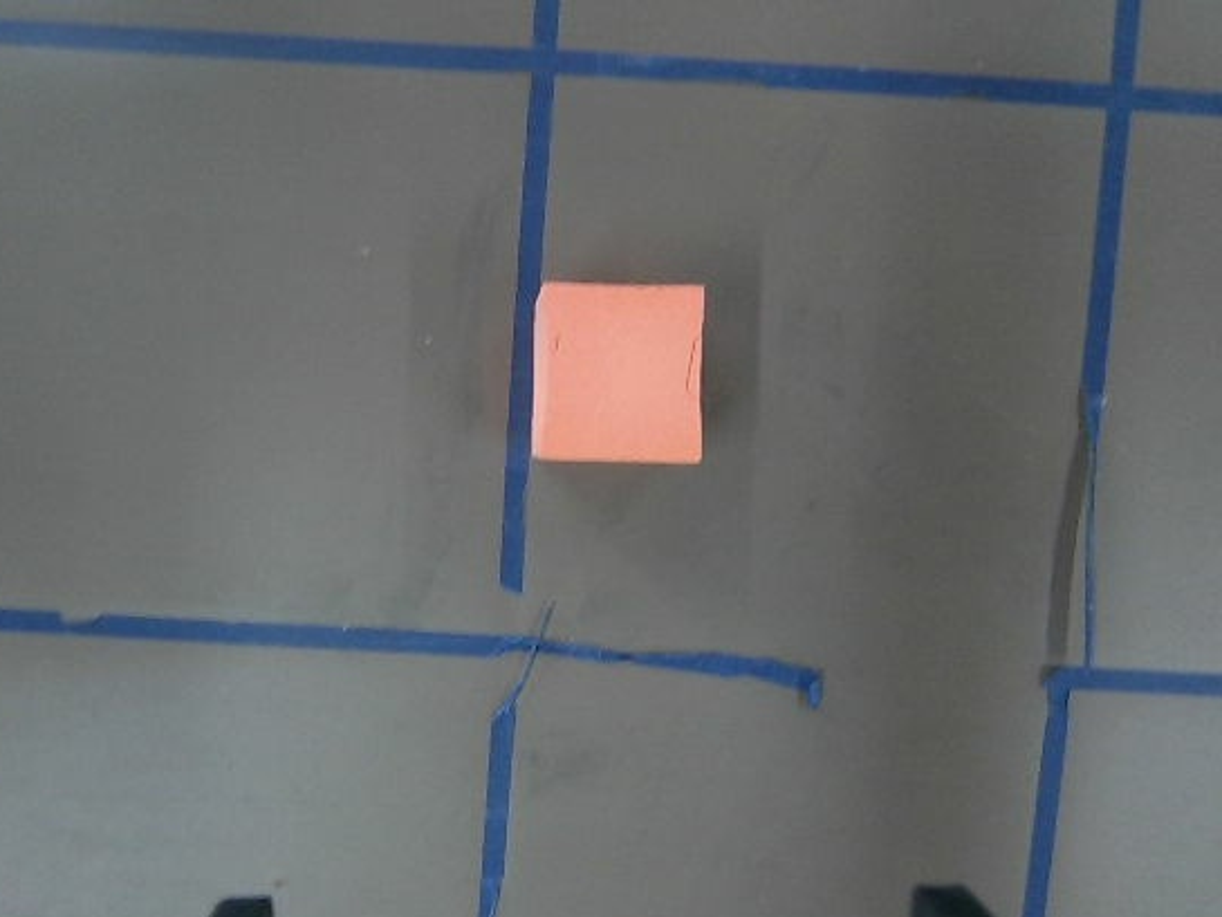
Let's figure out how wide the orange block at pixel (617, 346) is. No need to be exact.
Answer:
6 cm
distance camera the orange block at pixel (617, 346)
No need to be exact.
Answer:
37 cm
